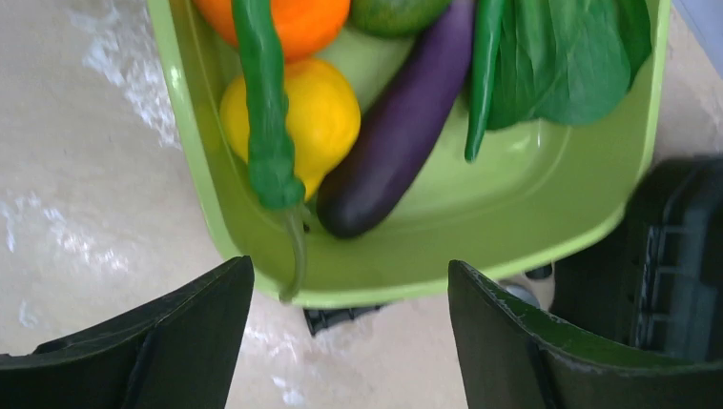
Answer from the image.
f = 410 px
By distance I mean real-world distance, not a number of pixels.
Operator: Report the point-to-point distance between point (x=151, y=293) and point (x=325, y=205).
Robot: Approximately 13.0 centimeters.
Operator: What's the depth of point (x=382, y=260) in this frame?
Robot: Approximately 25.9 centimeters.
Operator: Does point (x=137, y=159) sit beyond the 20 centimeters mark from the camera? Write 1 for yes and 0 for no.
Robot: 1
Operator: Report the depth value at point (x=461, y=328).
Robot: Approximately 12.5 centimeters.
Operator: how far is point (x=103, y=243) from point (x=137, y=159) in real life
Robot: Approximately 5.7 centimeters.
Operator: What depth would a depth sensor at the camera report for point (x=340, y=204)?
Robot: Approximately 25.3 centimeters.
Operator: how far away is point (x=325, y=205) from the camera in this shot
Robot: Approximately 25.6 centimeters.
